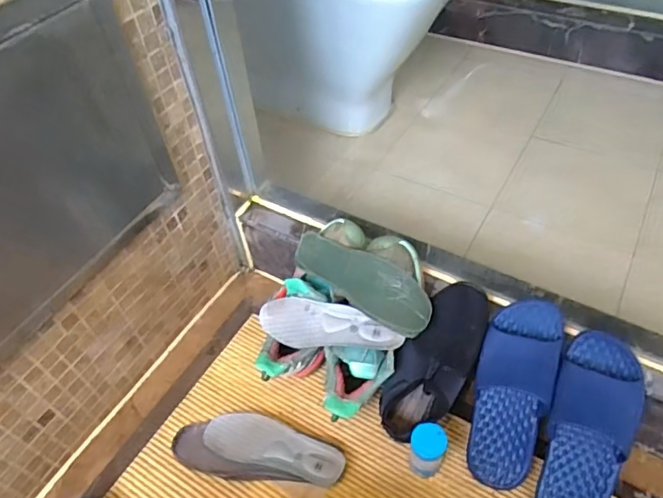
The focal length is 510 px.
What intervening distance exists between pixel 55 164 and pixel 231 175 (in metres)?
0.350

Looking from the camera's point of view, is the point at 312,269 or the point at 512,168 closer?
the point at 312,269

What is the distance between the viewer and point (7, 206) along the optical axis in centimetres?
58.5

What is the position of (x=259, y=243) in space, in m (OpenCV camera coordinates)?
(-0.142, -0.012, 1.003)

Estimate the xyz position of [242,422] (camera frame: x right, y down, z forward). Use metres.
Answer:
(-0.144, 0.282, 0.826)

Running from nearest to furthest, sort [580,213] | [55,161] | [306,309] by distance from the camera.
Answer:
[55,161] → [306,309] → [580,213]

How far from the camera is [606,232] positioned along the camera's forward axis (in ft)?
3.602

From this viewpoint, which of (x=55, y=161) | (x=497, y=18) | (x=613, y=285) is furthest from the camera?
(x=497, y=18)

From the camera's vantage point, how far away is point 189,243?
3.012 feet

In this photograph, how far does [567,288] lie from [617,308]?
91 millimetres

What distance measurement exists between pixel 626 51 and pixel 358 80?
82.0cm

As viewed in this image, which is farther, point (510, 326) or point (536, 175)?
point (536, 175)

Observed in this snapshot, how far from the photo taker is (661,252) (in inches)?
41.07

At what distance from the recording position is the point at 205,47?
76.5cm

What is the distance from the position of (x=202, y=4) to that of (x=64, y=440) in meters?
0.707

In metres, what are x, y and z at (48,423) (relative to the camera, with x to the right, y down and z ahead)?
(-0.432, 0.266, 0.776)

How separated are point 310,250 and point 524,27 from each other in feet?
3.892

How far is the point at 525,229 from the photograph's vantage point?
109.2 cm

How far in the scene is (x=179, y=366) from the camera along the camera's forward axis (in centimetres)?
95.0

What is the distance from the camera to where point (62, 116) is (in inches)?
23.83

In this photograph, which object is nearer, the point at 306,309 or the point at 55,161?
the point at 55,161

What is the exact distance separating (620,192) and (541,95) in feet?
1.325

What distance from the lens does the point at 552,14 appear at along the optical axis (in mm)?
1526
